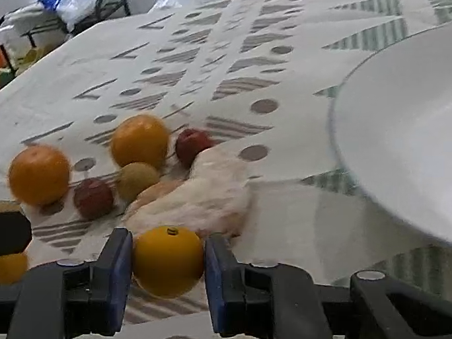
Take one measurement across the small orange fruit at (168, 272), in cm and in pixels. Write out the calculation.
Actual span ≈ 1.9 cm
Opposite edges: (168, 226), (168, 298)
Span in pixels = 298 - 226 = 72 px
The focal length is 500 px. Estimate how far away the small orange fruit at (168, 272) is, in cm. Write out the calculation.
Depth = focal length · actual span / span in pixels = 500 · 1.9 / 72 = 13.2 cm
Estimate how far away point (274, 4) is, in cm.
52.1
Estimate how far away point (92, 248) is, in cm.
26.9
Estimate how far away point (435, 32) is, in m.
0.279
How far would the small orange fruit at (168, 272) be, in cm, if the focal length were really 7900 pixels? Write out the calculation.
Depth = focal length · actual span / span in pixels = 7900 · 1.9 / 72 = 208.5 cm
